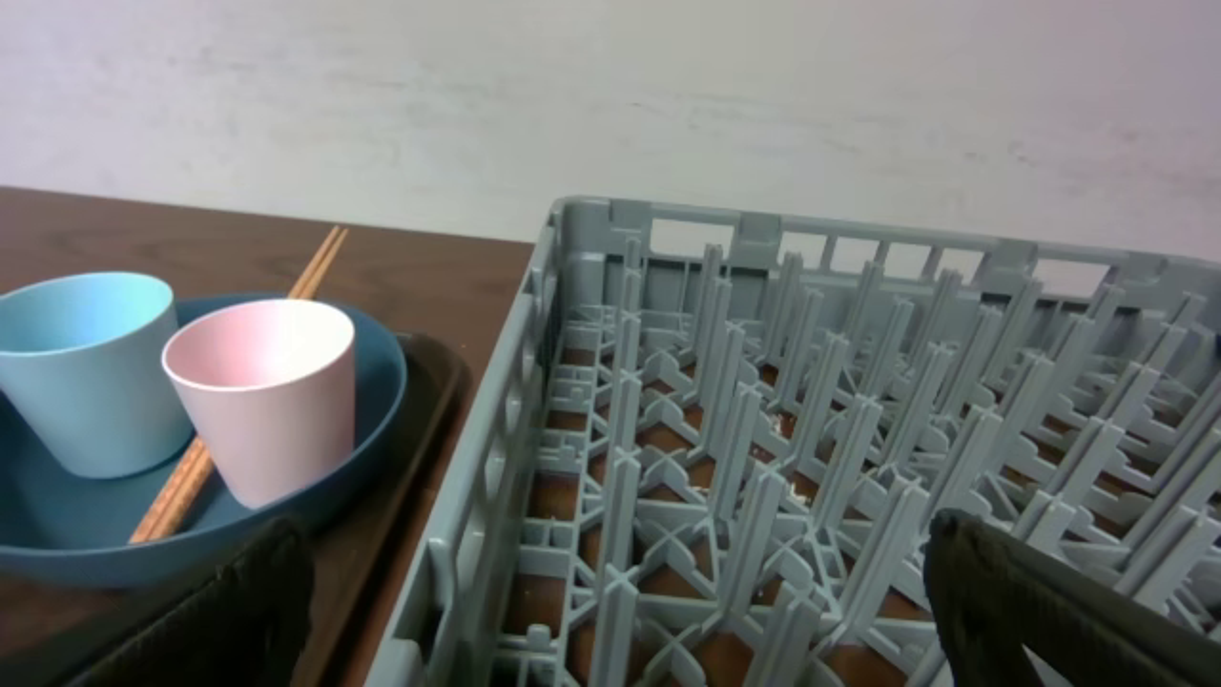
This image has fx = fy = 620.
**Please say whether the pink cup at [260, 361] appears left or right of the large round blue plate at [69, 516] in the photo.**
right

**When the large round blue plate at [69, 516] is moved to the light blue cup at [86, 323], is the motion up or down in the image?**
up

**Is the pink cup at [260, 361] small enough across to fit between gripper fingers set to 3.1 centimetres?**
nope

